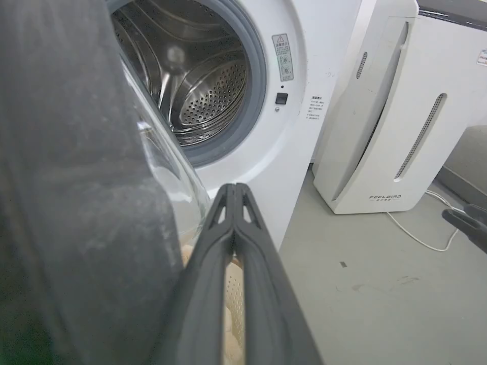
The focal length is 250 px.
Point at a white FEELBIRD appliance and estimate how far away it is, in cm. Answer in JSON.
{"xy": [389, 127], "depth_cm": 73.3}
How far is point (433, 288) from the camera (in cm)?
72.6
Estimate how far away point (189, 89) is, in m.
0.803
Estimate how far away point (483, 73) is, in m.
0.676
